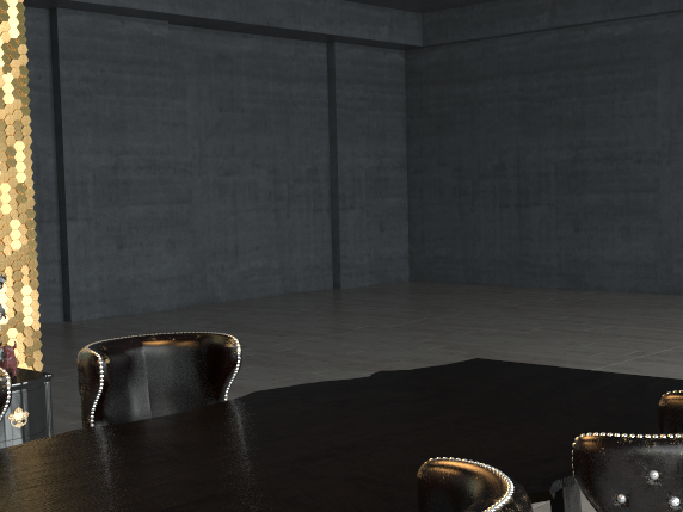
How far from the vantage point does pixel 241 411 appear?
294 cm

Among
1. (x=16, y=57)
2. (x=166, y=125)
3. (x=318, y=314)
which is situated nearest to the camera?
(x=16, y=57)

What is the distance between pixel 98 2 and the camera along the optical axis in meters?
12.7

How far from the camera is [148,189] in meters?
13.9

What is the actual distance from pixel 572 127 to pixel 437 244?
3.10 m

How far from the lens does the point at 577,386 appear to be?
3.17 metres

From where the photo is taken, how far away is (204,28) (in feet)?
48.2

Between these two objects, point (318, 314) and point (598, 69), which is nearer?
point (318, 314)

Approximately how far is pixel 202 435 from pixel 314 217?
13724 mm

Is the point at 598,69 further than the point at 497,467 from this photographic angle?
Yes

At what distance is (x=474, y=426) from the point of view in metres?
2.66

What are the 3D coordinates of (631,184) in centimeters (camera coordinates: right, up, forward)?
(406, 100, 1476)

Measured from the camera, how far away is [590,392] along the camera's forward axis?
307 centimetres

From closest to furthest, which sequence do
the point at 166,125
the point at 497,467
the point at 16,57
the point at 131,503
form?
the point at 131,503 < the point at 497,467 < the point at 16,57 < the point at 166,125

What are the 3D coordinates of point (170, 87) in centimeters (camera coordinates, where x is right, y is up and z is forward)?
(-227, 223, 1412)

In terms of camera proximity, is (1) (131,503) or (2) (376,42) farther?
(2) (376,42)

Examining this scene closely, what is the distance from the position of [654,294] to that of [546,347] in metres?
5.22

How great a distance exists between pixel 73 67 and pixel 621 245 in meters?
7.78

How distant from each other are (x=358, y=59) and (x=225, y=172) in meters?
3.18

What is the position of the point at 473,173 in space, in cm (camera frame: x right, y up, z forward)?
(208, 130, 1666)

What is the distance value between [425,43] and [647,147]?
4203 mm

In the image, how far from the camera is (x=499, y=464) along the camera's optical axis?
229 cm

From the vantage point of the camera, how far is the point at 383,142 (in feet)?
56.4
